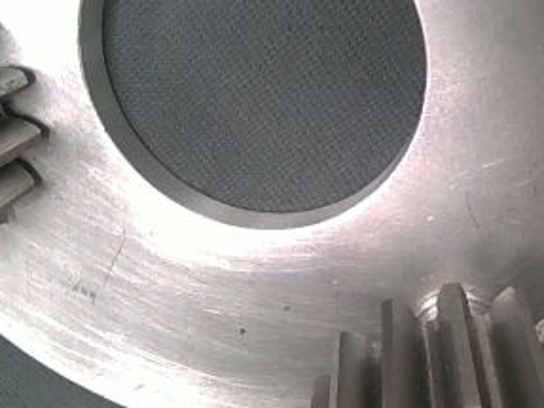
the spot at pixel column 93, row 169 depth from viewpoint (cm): 12
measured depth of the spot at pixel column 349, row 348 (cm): 10
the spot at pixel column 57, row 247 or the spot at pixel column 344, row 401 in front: spot at pixel column 344, row 401
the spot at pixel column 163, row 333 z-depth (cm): 13
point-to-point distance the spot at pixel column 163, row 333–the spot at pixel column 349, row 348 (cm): 5
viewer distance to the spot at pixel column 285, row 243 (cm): 12
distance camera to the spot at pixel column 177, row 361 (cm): 13
